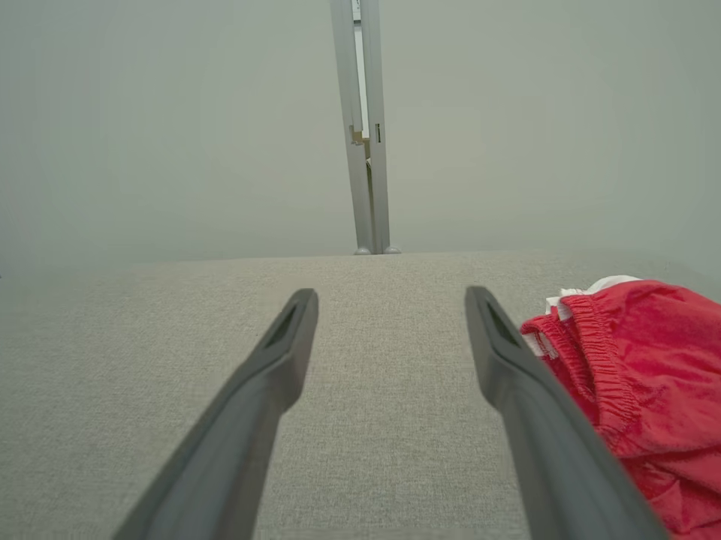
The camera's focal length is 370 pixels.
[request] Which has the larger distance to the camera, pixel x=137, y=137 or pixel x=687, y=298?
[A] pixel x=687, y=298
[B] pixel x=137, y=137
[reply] [B] pixel x=137, y=137
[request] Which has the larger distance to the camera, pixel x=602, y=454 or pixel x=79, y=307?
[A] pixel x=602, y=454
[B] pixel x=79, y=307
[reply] [B] pixel x=79, y=307
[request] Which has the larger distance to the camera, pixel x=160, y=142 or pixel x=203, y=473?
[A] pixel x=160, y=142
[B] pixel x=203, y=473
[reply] [A] pixel x=160, y=142
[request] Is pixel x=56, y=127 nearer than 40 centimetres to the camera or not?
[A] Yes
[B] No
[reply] [B] No
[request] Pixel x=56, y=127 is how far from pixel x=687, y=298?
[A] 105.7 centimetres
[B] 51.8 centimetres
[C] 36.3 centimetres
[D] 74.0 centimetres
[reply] [A] 105.7 centimetres
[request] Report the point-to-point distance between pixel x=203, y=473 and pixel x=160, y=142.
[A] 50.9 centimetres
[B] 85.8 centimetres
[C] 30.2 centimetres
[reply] [B] 85.8 centimetres
